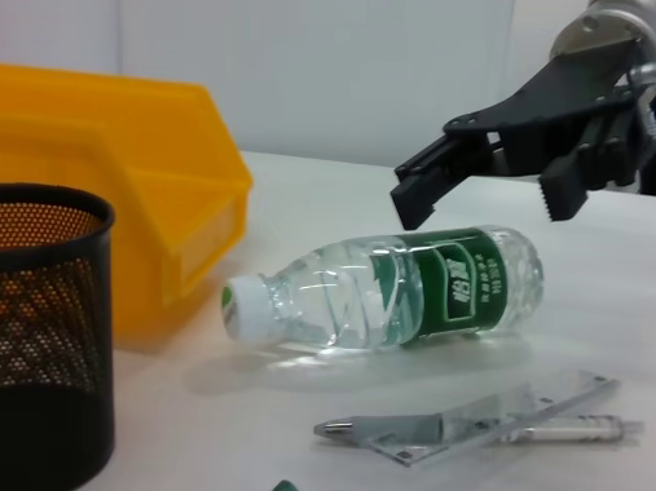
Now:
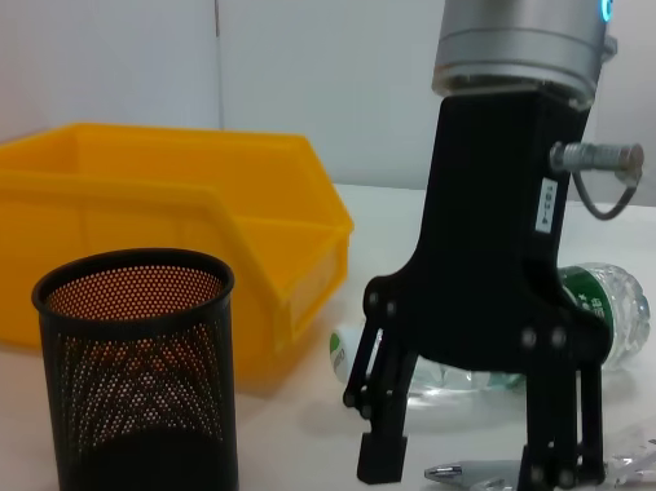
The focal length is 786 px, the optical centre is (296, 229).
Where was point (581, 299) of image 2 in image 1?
[477, 259]
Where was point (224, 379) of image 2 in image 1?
[101, 325]
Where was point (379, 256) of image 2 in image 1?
[279, 220]
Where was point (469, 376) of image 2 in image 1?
[363, 335]
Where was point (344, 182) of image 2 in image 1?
[251, 150]
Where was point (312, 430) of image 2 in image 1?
[199, 388]
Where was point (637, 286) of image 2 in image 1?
[532, 249]
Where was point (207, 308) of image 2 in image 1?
[83, 242]
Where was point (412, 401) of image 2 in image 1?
[305, 360]
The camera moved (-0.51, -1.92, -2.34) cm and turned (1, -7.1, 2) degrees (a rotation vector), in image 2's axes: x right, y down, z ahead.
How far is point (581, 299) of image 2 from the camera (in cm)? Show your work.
In image 1: (477, 259)
Lens distortion: small
Without the rotation = (477, 259) rotated by (-1, 7.1, -2) degrees = (585, 266)
Disparity in y = 266 - 299 = -33 px
Pixels from centre = 266 - 229 = 37 px
Depth = (focal length · move down - pixels from centre · move ahead) / disparity = (786 · (-1.92) - 37 · (-2.34)) / (-33) = (-1509.12 - (-86.58)) / (-33) = -1422.54 / (-33) = 43.1 cm
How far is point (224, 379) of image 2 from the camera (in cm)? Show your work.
In image 1: (101, 325)
Lens distortion: small
Without the rotation = (101, 325) rotated by (-1, 7.1, -2) degrees = (205, 342)
Disparity in y = 342 - 379 = -37 px
Pixels from centre = 342 - 229 = 113 px
Depth = (focal length · move down - pixels from centre · move ahead) / disparity = (786 · (-1.92) - 113 · (-2.34)) / (-37) = (-1509.12 - (-264.42)) / (-37) = -1244.7 / (-37) = 33.6 cm
